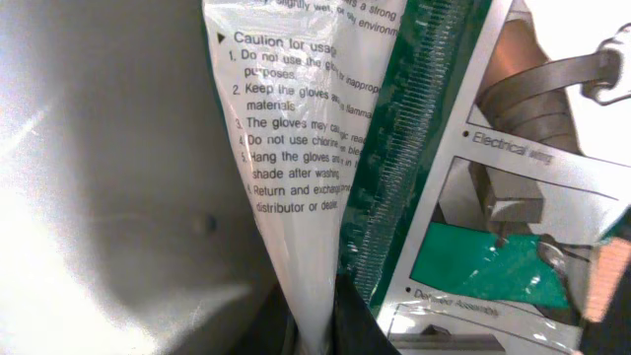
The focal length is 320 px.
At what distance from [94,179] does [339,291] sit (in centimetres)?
7.6

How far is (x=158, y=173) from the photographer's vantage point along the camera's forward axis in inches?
3.72

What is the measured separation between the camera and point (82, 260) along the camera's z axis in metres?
0.094

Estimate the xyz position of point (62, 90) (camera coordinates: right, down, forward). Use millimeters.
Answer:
(-69, -24, 85)

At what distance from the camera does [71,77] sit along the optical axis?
85 mm

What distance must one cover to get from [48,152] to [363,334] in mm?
94

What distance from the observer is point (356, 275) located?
10.8 cm

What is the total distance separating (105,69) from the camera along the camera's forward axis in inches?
3.42

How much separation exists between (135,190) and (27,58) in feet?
0.140

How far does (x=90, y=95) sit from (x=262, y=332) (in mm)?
78

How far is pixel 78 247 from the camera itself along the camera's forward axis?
0.093 metres

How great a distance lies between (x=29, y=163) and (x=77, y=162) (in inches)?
0.46

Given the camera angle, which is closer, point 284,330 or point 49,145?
point 284,330

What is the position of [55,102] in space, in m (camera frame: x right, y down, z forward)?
(-0.071, -0.020, 0.086)

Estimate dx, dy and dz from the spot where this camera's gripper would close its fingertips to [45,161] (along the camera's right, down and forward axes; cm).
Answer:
(-7.4, -3.8, -0.8)

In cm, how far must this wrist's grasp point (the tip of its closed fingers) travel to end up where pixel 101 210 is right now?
6.7

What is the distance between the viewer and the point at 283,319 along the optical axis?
0.066m

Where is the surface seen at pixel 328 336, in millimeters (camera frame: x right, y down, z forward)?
(3, 37, 75)

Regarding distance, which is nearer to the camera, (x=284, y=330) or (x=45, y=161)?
(x=284, y=330)

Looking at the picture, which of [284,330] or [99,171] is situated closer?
[284,330]

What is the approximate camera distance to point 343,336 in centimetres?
6.1

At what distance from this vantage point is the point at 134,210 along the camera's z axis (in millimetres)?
95
